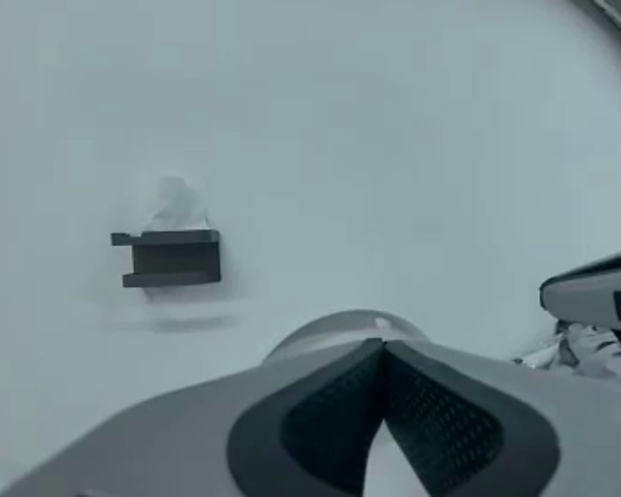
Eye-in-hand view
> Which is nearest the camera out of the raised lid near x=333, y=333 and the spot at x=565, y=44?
Should be the raised lid near x=333, y=333.
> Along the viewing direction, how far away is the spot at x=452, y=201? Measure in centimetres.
The depth is 65.8 cm.
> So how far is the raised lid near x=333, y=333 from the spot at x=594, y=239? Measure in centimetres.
I get 122.8 cm.
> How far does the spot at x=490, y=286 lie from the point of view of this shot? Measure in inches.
Close to 26.4 in.
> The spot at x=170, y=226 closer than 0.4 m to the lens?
No.
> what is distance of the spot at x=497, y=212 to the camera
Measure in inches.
Close to 26.9 in.
